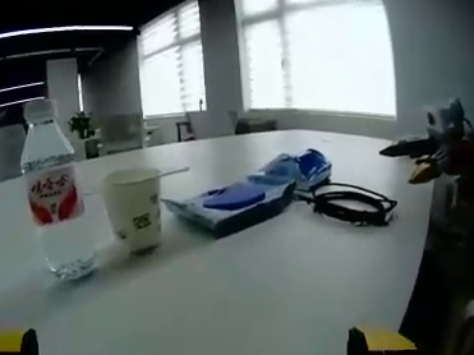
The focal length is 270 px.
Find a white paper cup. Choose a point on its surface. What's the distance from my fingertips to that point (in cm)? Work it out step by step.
Where the fingertips would meet: at (195, 311), depth: about 12.4 cm
White paper cup: at (129, 189), depth: about 26.5 cm
Ahead = object depth - fingertip depth = 26.5 - 12.4 = 14.1 cm
Right of the fingertips: about -6.9 cm
Down from the fingertips: about -6.8 cm
Total distance = sqrt(ahead^2 + right^2 + down^2) = sqrt(14.1^2 + (-6.9)^2 + (-6.8)^2) = 17.1 cm
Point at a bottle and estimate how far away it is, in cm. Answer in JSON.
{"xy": [49, 169], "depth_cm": 20.7}
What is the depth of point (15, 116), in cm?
460.8
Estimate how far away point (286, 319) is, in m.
0.18
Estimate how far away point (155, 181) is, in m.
0.28
